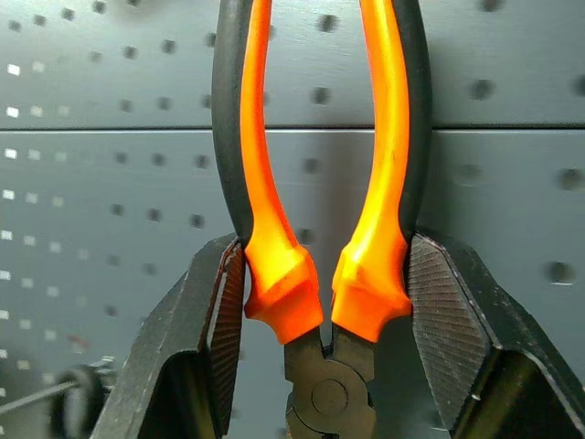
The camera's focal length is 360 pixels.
The distance from the camera to the spot at pixel column 58, row 16 is 20 centimetres.
In this image, the depth of the spot at pixel column 497, row 320 is roughly 6 centimetres.
Depth-wise, of the spot at pixel column 311, row 26 and the spot at pixel column 383, row 68, the nearer is the spot at pixel column 383, row 68.
Along the optical axis, the spot at pixel column 25, row 39 is offset behind the spot at pixel column 462, row 160 by 10 centimetres.
The spot at pixel column 304, row 340 lies at roughly 9 centimetres from the camera.
